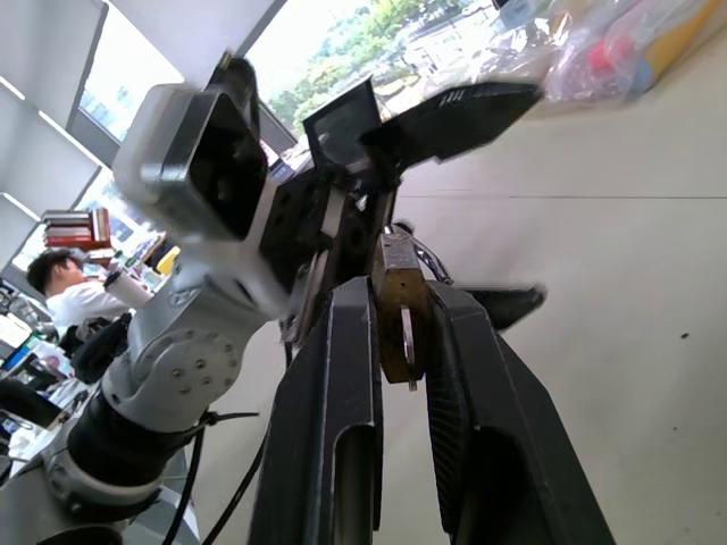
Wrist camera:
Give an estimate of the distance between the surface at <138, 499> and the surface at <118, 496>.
1cm
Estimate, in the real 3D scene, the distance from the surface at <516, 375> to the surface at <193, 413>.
22cm
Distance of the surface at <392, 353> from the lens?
9cm
